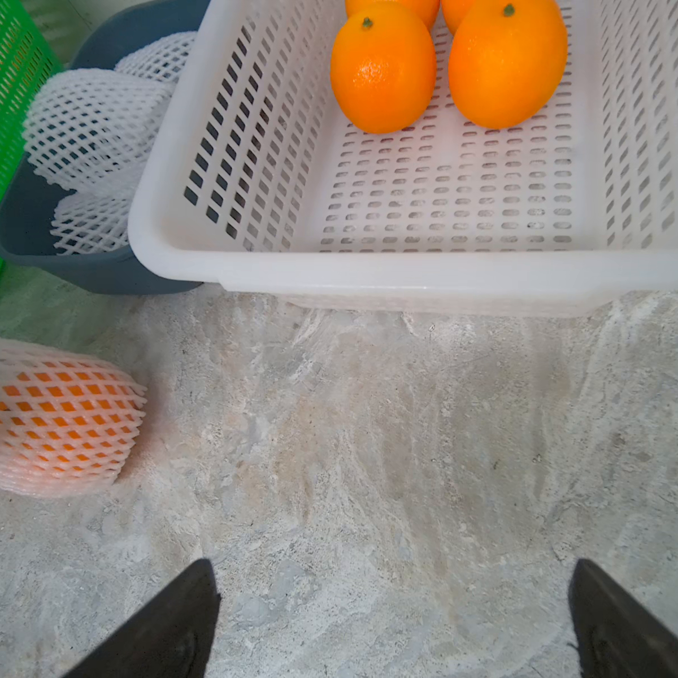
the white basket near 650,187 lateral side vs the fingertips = Right.
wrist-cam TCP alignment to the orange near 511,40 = Right by 0.073 m, then up by 0.146 m.
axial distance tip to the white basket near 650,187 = 0.141 m.
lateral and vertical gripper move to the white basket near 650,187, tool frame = Right by 0.128 m, then up by 0.075 m.
